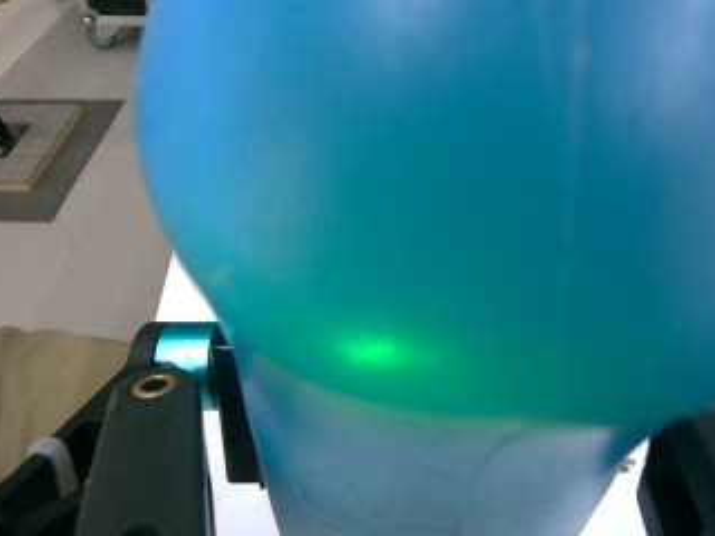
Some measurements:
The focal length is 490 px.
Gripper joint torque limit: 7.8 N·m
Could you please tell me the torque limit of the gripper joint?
7.8 N·m
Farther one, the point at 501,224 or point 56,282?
point 56,282
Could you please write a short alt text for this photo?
A large, smooth, rounded object with a glowing spot sits close to the camera between dark gripper parts.
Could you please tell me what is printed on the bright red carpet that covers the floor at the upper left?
The floor there is grey, not bright red.
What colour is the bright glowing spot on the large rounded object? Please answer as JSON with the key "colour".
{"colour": "green"}
